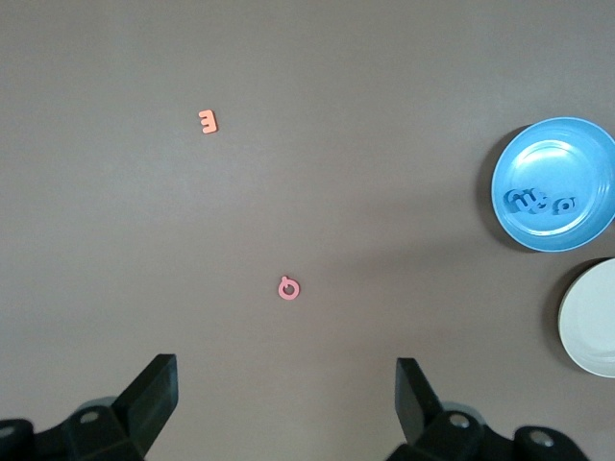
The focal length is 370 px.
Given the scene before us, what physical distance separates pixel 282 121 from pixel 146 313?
37.5cm

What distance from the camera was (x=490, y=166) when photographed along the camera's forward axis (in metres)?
0.565

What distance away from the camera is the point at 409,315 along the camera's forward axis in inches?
23.66

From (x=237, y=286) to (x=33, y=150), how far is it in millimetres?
374

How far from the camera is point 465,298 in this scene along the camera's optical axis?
0.597m

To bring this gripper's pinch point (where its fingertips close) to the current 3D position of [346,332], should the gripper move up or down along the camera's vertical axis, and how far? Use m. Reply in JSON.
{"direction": "down", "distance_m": 0.097}

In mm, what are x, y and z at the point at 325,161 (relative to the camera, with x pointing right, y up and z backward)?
(22, 110, -565)

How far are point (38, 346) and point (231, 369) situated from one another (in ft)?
1.047

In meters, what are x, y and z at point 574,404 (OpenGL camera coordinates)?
(0.445, -0.288, -0.624)

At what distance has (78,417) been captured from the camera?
10.3cm

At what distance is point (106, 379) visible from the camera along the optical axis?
2.027ft

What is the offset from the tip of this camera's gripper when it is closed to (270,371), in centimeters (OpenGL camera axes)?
(-5.6, -16.4, -45.1)

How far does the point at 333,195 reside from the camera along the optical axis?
0.572 meters

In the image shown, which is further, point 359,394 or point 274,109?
point 359,394

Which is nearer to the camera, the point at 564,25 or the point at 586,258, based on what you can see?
the point at 564,25

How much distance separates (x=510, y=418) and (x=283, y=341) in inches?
16.09

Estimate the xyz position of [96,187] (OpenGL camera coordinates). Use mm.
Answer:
(-330, 72, -571)

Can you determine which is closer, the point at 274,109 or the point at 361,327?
the point at 274,109

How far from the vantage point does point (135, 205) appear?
1.886ft

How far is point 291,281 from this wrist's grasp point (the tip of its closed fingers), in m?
0.424

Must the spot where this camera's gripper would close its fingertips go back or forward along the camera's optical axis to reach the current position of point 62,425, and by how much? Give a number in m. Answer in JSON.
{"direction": "back", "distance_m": 0.062}

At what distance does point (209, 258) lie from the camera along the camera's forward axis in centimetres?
58.8

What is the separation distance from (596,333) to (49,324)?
89.1cm

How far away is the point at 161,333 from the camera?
0.606m

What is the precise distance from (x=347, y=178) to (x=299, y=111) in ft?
0.400
